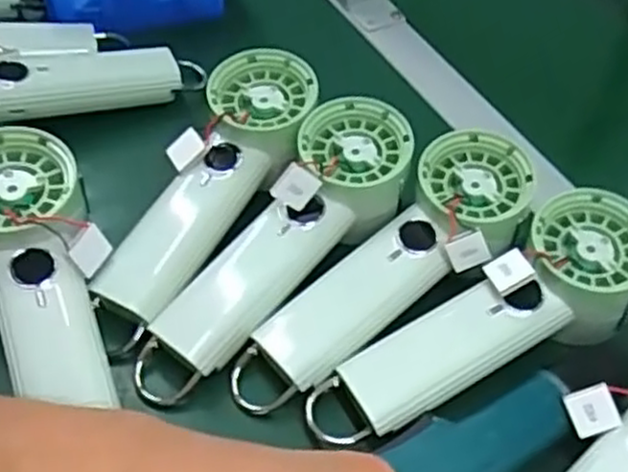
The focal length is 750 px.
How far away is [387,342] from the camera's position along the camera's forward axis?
375mm

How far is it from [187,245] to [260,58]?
123 mm

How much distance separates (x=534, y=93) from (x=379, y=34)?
12.97 inches

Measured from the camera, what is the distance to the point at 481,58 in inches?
29.75

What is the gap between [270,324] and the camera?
0.38 m

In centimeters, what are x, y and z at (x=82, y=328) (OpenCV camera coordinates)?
(-11.3, 4.5, 37.7)

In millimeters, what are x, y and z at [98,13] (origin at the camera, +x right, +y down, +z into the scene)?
(-153, -158, 536)

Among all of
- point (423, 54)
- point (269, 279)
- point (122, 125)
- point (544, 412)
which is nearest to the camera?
point (544, 412)

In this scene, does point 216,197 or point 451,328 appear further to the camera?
point 216,197

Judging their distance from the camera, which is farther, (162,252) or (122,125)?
(122,125)

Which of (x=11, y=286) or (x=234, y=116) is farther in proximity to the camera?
(x=234, y=116)

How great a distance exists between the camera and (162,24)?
55.4cm

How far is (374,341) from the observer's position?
0.38 meters

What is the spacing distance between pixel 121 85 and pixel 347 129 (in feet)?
0.52

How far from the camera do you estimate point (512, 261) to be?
37.2cm

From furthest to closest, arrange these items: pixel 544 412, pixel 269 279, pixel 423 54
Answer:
1. pixel 423 54
2. pixel 269 279
3. pixel 544 412

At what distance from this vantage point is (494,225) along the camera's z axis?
0.39 metres

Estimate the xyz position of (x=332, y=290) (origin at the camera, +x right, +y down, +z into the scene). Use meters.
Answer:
(0.010, 0.028, 0.387)

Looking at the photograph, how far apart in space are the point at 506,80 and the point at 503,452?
0.56 m

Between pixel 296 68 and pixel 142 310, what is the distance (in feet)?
0.54

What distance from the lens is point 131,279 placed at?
384mm

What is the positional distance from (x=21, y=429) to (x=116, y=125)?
25.8cm

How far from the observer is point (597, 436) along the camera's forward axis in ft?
1.12
